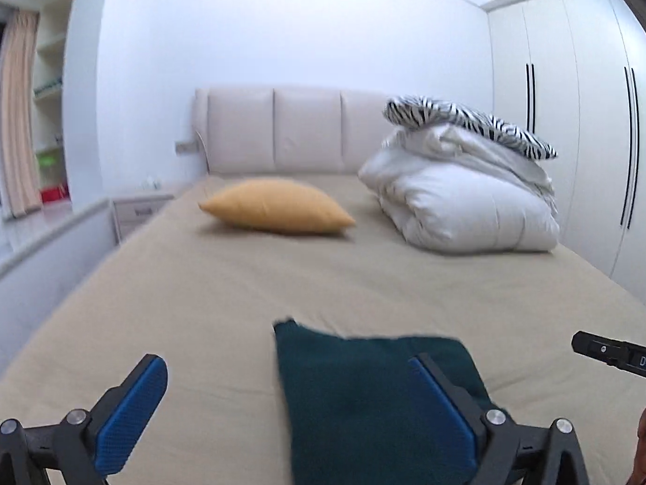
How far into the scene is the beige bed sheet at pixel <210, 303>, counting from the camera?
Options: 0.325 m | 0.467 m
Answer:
0.467 m
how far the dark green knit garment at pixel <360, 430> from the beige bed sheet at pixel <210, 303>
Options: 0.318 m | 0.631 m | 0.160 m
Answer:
0.318 m
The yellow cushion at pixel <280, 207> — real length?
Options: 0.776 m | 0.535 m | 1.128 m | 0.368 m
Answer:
0.368 m
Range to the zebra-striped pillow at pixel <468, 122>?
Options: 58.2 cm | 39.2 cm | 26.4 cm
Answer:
58.2 cm
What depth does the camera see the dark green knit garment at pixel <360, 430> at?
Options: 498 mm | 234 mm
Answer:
234 mm
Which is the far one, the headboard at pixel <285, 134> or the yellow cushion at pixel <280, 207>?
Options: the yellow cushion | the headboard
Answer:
the headboard
